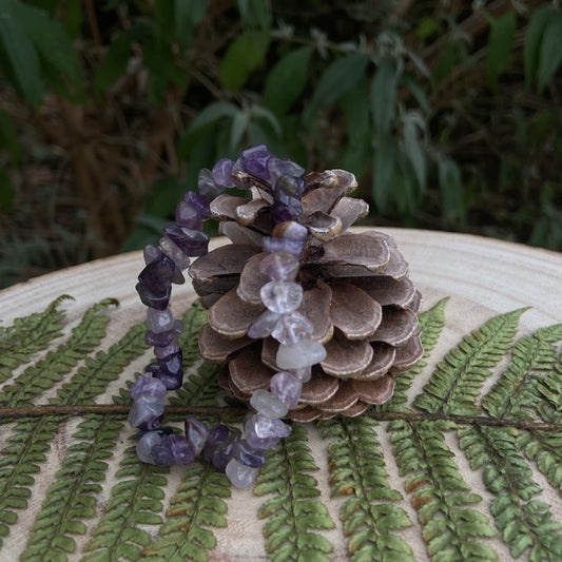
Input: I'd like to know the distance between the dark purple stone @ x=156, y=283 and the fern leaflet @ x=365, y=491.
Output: 2.5 in
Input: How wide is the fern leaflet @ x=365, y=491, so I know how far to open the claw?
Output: 0.5 in
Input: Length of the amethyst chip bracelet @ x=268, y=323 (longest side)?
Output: 2.6 in
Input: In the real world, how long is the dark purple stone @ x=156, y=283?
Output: 0.5 in
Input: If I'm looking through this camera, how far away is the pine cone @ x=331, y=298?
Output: 7.9 in
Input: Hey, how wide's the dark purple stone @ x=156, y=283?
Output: 0.3 in
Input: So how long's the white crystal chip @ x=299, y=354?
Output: 0.4 in
